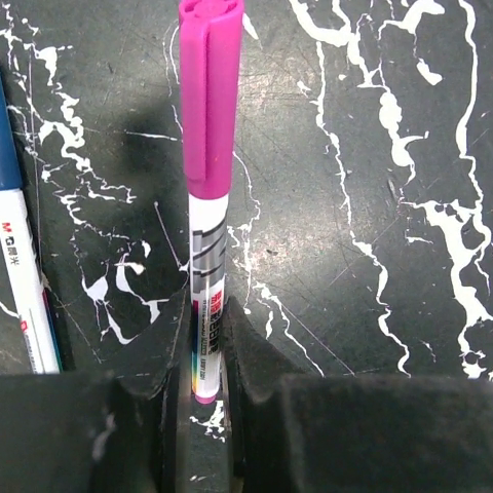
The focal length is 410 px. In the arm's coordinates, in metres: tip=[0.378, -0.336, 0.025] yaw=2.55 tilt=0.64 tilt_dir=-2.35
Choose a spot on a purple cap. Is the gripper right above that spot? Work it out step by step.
Purple cap: at (212, 23)
Where the gripper would land: (207, 300)
Gap right in the picture ≈ -0.007 m
Gap up in the picture ≈ 0.075 m
Picture right, in the arm's axes = (cos(yaw), sin(yaw)) = (cos(2.55), sin(2.55)) = (-0.830, 0.558)
Picture up, in the arm's axes = (-sin(yaw), cos(yaw)) = (-0.558, -0.830)
Move = gap right × picture right + gap up × picture up = -0.007 × (-0.830, 0.558) + 0.075 × (-0.558, -0.830) = (-0.036, -0.066) m
New position = tip + move = (0.378, -0.336) + (-0.036, -0.066) = (0.342, -0.402) m
Distance to move = √((-0.036)² + (-0.066)²) = 0.075 m
Lined up (within 0.02 m)? 0.075 ≥ 0.02, so no
